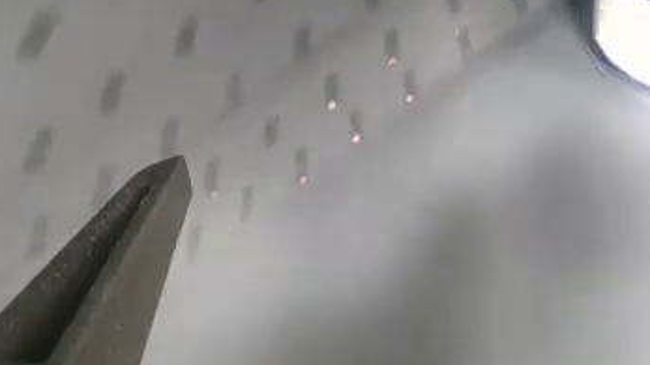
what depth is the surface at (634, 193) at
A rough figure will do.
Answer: 19 cm
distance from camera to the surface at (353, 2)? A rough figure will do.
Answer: 19 cm
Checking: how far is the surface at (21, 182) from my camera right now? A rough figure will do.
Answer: 18 cm
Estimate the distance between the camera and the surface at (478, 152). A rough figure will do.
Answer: 21 cm
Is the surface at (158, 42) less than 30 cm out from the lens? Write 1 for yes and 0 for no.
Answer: 1
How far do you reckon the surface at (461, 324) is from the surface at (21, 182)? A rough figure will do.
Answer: 14 cm
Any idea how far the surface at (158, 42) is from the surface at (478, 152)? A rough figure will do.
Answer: 11 cm
